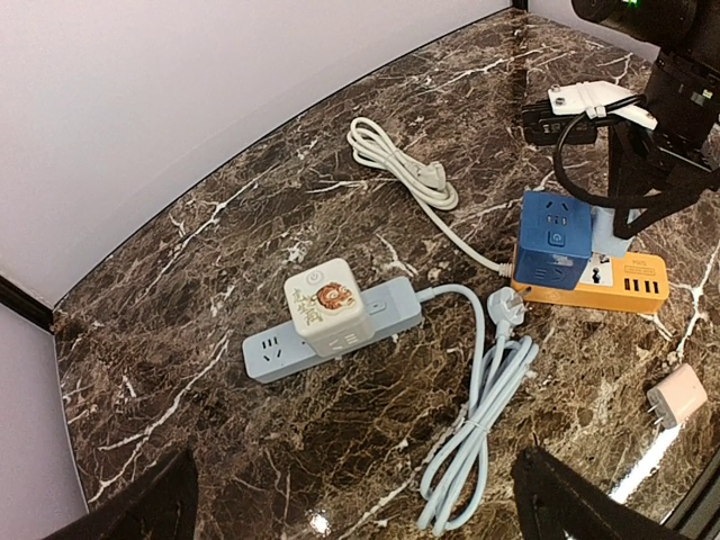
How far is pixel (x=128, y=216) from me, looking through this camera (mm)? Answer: 562 millimetres
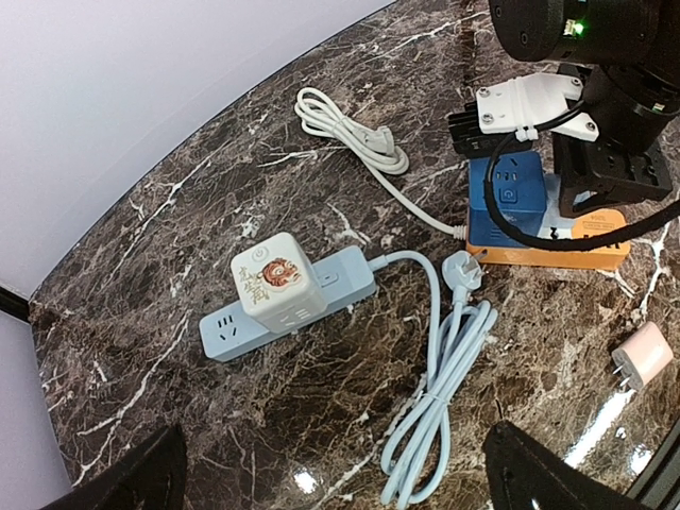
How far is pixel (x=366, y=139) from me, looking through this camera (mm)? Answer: 375 millimetres
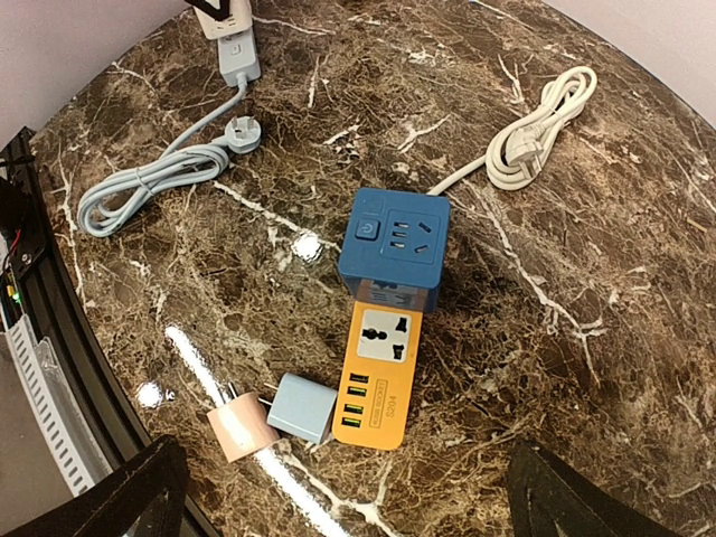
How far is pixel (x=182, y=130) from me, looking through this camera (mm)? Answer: 393 millimetres
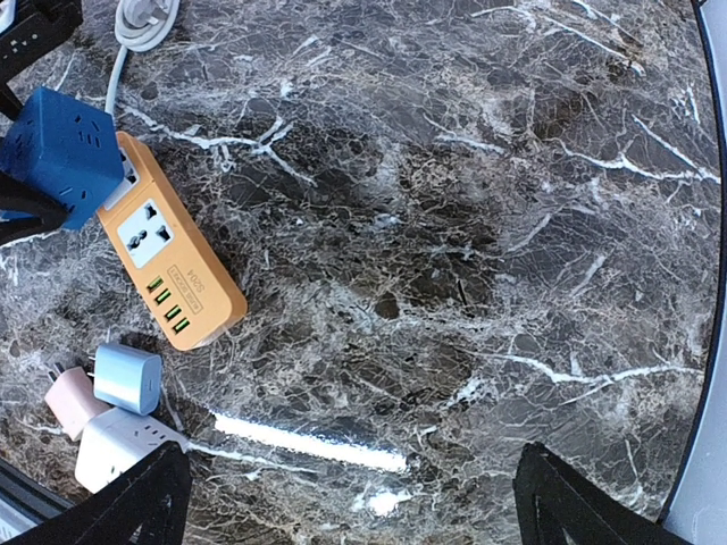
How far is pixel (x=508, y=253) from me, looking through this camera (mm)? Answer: 246 millimetres
